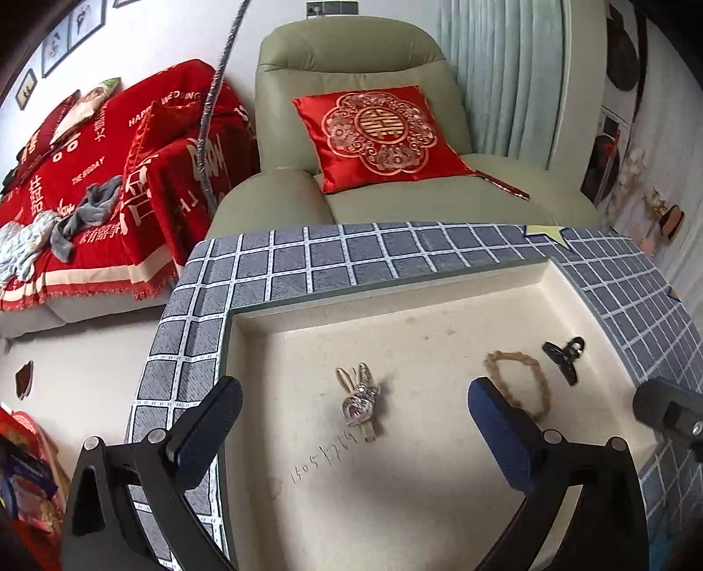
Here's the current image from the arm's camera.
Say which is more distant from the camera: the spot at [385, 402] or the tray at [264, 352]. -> tray at [264, 352]
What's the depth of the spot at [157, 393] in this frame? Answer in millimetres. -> 163
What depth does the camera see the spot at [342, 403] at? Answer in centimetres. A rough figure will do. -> 16
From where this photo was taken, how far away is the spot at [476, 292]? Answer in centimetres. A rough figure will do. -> 22
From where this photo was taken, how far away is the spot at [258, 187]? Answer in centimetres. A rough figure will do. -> 52
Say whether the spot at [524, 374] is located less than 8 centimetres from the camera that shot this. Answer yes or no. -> No.
